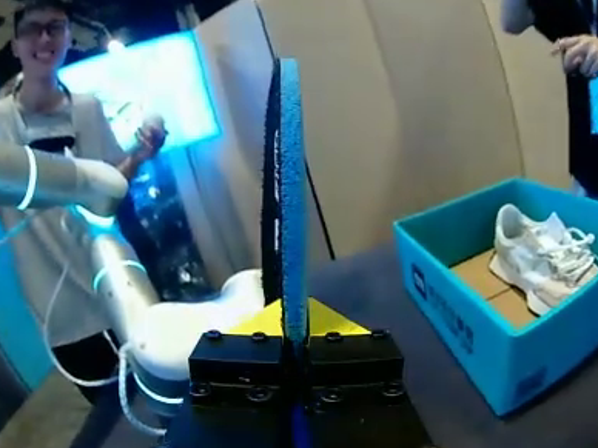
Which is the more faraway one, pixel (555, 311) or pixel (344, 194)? Farther: pixel (344, 194)
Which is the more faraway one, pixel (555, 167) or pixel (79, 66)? Farther: pixel (555, 167)
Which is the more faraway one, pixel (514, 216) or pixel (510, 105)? Farther: pixel (510, 105)
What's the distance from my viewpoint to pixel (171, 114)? About 1.61 m from the camera.
